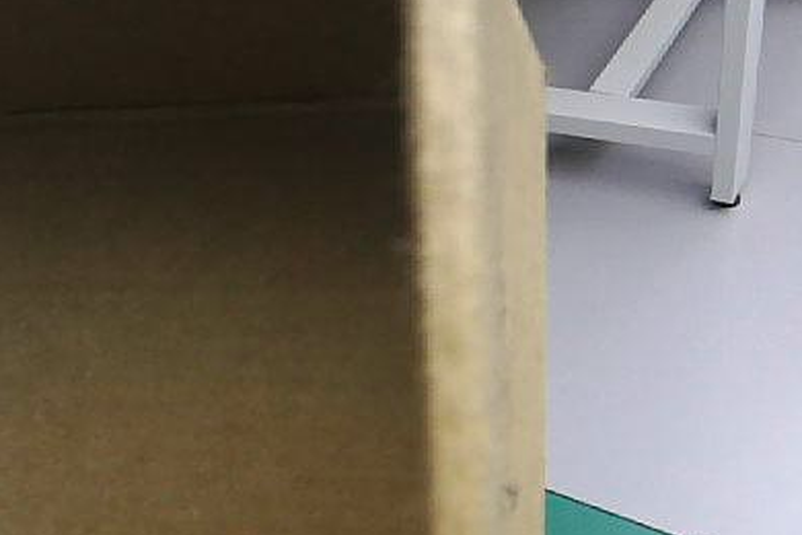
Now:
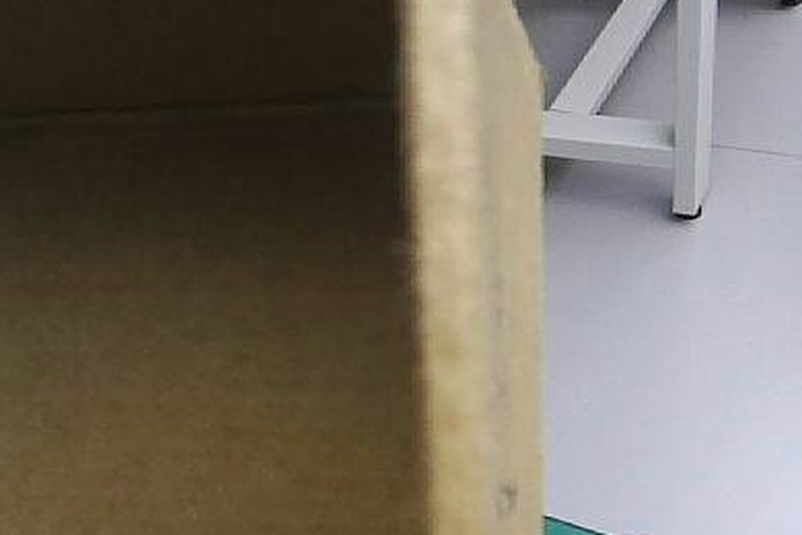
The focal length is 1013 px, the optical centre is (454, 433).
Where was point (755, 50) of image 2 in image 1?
[801, 37]
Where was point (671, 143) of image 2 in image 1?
[712, 129]
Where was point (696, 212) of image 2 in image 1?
[734, 201]
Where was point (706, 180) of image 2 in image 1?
[746, 168]
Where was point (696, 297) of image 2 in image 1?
[731, 286]
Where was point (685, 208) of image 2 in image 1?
[723, 196]
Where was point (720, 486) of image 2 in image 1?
[748, 479]
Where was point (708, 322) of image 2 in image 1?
[742, 312]
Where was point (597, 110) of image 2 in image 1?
[637, 92]
